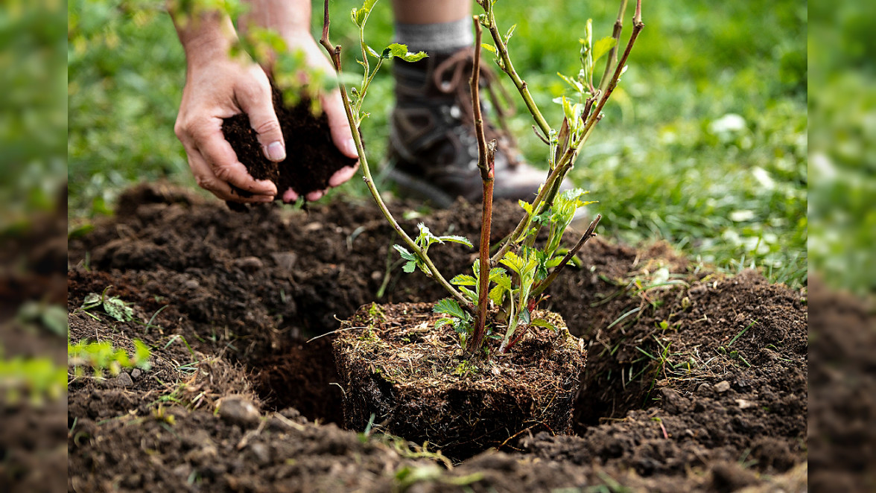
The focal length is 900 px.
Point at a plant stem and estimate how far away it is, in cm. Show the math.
Pixel: (487, 192)
Opposite edges: (477, 16), (479, 349)
Size in pixels = √((479 - 477)² + (349 - 16)²) = 333 px
Real size ≈ 24.4 cm
Distance = focal length · real size / size in pixels = 900 · 24.4 / 333 = 65.9 cm
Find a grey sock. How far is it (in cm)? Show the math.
Pixel: (436, 36)
Opposite edges: (395, 38), (474, 35)
Size in pixels = √((474 - 395)² + (38 - 35)²) = 79 px
Real size ≈ 9.4 cm
Distance = focal length · real size / size in pixels = 900 · 9.4 / 79 = 107.1 cm
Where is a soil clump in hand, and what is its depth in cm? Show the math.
Pixel: (299, 148)
Opposite edges: (223, 132), (353, 164)
Size in pixels = √((353 - 223)² + (164 - 132)²) = 134 px
Real size ≈ 12.6 cm
Distance = focal length · real size / size in pixels = 900 · 12.6 / 134 = 84.6 cm
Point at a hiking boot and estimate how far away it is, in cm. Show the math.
Pixel: (451, 134)
Opposite edges: (406, 64), (497, 199)
Size in pixels = √((497 - 406)² + (199 - 64)²) = 163 px
Real size ≈ 19.9 cm
Distance = focal length · real size / size in pixels = 900 · 19.9 / 163 = 109.9 cm
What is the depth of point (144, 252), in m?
0.889
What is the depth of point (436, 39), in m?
1.070
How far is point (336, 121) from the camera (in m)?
0.833
